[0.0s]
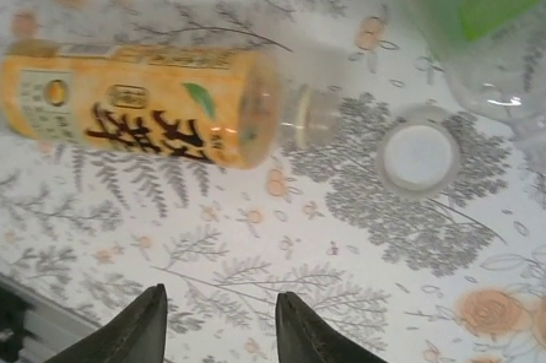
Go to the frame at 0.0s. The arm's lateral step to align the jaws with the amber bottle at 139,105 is 4.3 cm left.
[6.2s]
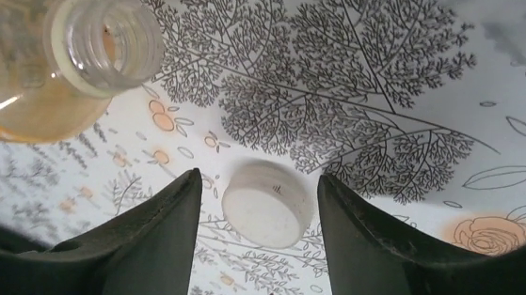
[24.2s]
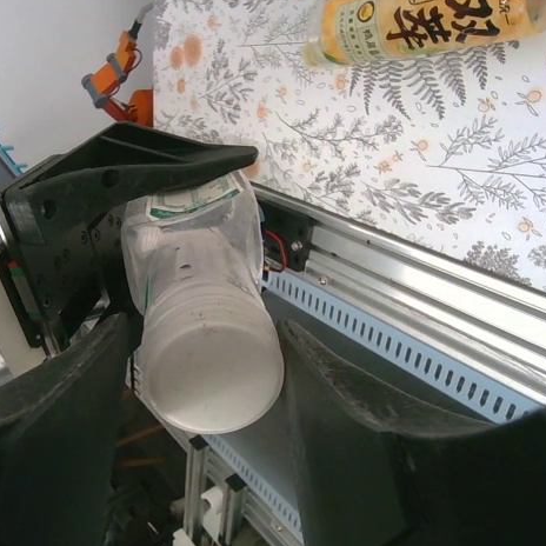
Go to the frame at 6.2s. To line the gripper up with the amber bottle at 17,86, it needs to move 7.5 cm left.
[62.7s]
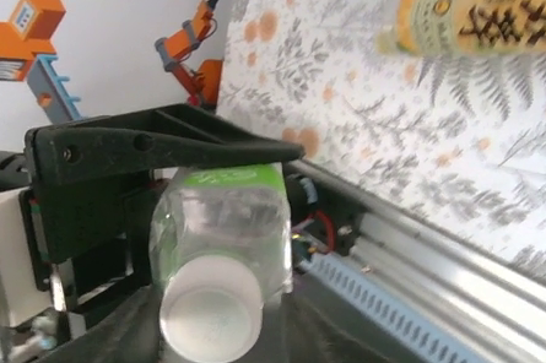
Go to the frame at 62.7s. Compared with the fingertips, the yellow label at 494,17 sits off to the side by 19.5 cm right.
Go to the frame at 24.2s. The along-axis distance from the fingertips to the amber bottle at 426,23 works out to 26.0 cm.
